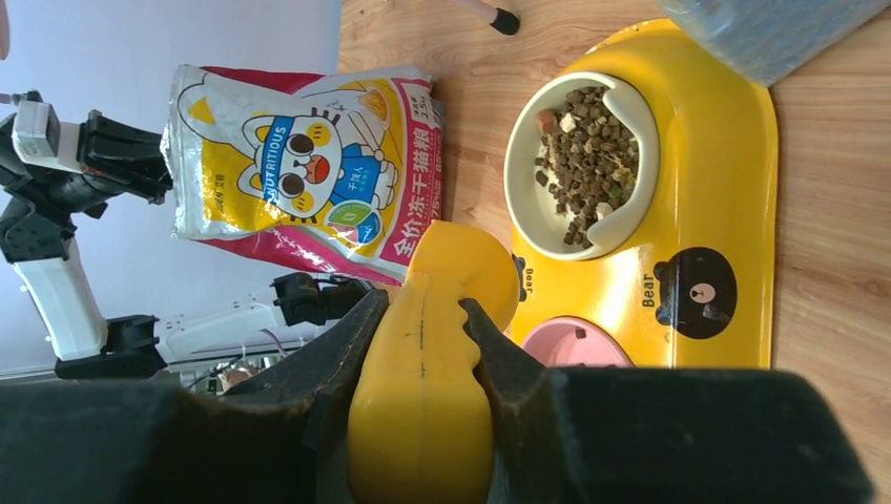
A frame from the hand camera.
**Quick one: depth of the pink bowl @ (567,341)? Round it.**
35 cm

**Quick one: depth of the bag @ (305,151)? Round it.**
43 cm

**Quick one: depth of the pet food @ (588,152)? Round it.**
31 cm

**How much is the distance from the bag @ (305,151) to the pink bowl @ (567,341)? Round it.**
30 cm

